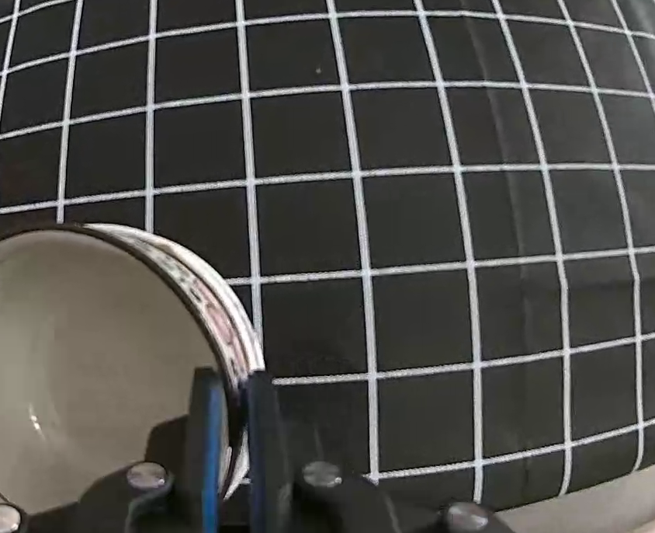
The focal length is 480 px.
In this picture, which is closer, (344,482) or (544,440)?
(344,482)

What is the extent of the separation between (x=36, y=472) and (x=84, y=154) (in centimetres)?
16.7

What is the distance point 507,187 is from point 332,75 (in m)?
0.107

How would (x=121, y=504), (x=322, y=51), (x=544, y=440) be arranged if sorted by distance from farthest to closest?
(x=322, y=51) > (x=544, y=440) > (x=121, y=504)

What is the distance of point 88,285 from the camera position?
0.131 metres

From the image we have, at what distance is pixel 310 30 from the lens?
0.775 ft

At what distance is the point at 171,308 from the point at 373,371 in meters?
0.113

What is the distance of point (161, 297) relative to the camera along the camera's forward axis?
0.130 meters

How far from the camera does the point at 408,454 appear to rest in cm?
20.9

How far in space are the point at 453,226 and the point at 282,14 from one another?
0.147 m

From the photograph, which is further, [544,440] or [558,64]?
[558,64]

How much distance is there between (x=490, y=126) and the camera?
23.3 cm

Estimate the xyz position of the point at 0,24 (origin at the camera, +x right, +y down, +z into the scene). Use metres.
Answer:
(-0.213, -0.168, 0.233)

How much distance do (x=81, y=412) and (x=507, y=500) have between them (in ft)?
0.658

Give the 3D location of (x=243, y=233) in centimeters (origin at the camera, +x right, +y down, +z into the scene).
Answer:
(-4.0, -1.6, 22.0)

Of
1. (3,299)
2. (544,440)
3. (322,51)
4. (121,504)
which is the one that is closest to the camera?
(121,504)

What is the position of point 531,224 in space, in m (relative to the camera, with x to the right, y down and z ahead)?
(0.105, -0.021, 0.226)

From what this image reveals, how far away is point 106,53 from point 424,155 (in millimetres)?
185

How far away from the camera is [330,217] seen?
22.3 centimetres

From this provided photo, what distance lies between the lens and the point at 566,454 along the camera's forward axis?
21.1 cm

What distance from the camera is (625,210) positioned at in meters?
0.230

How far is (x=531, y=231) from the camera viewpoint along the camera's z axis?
0.741 feet

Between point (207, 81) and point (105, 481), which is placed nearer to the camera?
point (105, 481)
